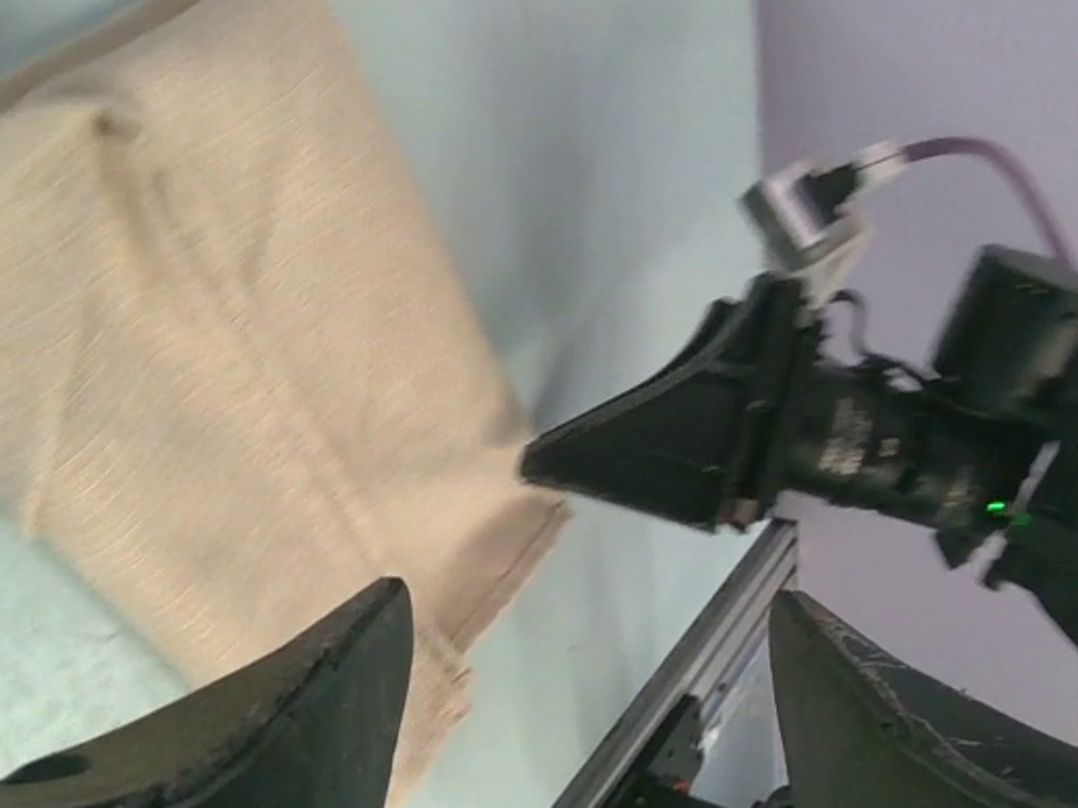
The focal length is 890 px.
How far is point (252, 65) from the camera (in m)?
0.26
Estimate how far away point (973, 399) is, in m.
0.35
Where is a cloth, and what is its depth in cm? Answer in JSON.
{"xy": [124, 263], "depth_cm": 23.7}
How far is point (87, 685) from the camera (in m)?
0.25
